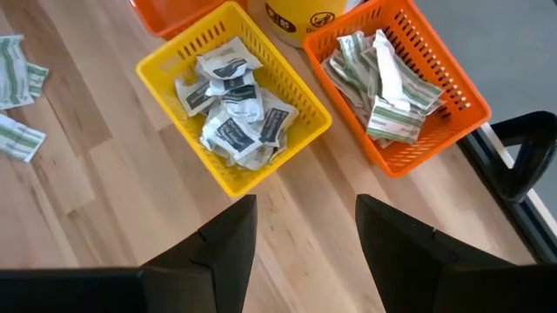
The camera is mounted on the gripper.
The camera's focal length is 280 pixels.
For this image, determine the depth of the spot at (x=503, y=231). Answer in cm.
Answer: About 29.4 cm.
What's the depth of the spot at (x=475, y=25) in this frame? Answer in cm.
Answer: Roughly 123.5 cm from the viewpoint.
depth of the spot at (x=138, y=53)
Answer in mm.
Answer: 315 mm from the camera.
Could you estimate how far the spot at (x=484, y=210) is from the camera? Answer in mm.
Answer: Approximately 296 mm.
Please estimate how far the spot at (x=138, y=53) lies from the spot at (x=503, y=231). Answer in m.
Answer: Approximately 0.440 m.
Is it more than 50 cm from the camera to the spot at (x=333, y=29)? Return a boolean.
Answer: False
